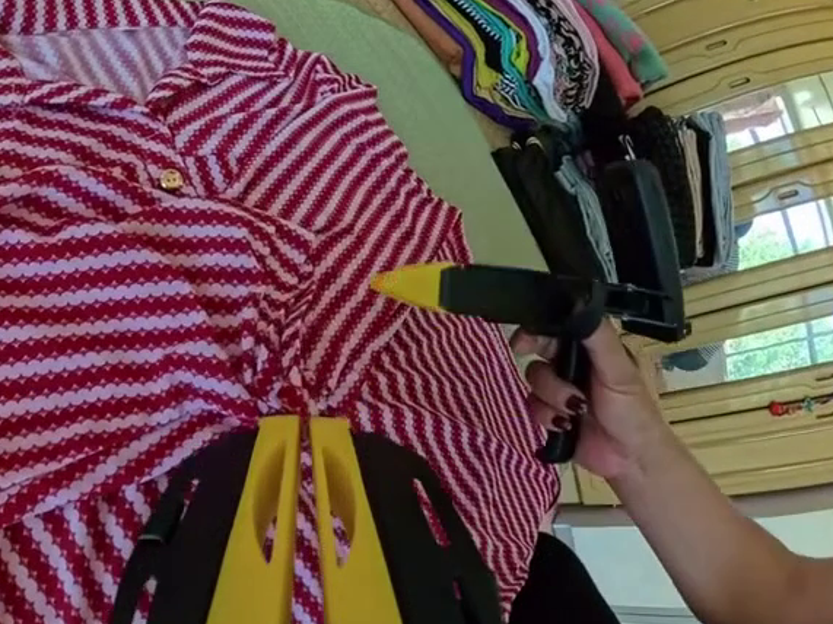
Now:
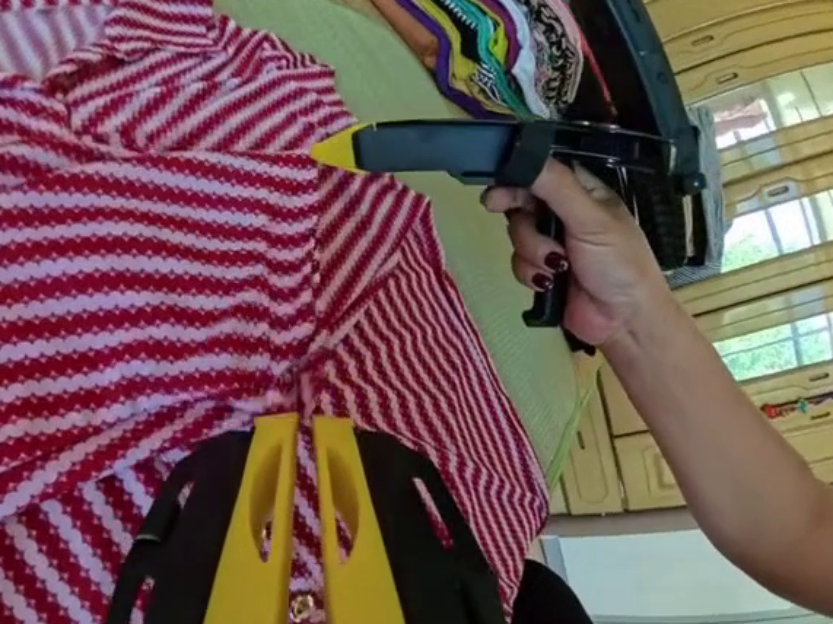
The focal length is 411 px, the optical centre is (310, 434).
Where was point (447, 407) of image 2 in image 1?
[474, 390]
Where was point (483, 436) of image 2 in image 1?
[504, 419]
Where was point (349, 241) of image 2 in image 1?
[395, 251]
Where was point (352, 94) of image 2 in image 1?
[392, 111]
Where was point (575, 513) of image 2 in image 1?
[587, 504]
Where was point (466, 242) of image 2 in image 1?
[490, 247]
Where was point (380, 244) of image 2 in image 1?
[420, 252]
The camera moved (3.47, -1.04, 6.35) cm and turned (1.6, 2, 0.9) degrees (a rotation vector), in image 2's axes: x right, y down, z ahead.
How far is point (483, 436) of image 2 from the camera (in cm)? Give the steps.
Same point in image 1: (504, 419)
Lens distortion: too large to triangulate
Depth by eye ≈ 37.3 cm
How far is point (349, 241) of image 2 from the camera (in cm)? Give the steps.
Same point in image 1: (395, 251)
Lens distortion: too large to triangulate
Depth by eye ≈ 30.3 cm
